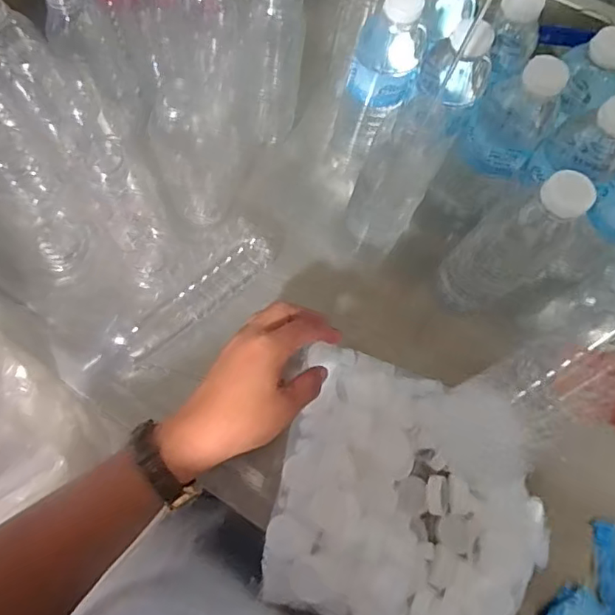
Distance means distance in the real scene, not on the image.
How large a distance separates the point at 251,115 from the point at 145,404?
1.072ft

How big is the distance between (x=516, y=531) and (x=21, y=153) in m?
0.550

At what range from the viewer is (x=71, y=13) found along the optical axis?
41.2 cm

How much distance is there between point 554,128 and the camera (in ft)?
1.516

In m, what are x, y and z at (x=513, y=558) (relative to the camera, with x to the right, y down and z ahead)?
(0.155, 0.190, 0.475)

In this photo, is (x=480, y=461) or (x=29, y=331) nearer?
(x=480, y=461)

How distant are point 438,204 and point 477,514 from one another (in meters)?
0.301

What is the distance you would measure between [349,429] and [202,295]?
19.2cm

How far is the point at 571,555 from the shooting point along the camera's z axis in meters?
0.535

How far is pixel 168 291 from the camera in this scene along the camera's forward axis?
55.0cm

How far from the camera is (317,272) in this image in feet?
1.867

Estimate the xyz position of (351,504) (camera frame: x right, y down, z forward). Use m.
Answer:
(0.030, 0.151, 0.459)

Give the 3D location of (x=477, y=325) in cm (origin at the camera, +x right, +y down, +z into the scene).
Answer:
(17.9, 1.3, 61.5)

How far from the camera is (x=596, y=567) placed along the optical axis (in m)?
0.527

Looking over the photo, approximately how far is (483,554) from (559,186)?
29.8cm

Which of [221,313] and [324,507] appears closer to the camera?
[324,507]

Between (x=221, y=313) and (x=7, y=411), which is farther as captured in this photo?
(x=221, y=313)

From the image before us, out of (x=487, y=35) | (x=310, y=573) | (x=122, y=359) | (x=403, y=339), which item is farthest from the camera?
(x=403, y=339)

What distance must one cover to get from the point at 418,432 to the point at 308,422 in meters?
0.095

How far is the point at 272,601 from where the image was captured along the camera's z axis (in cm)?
46.3

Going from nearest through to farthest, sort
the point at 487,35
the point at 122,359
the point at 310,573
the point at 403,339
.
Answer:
1. the point at 487,35
2. the point at 310,573
3. the point at 122,359
4. the point at 403,339

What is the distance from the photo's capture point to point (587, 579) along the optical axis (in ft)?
1.718

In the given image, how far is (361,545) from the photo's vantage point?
44.4 cm
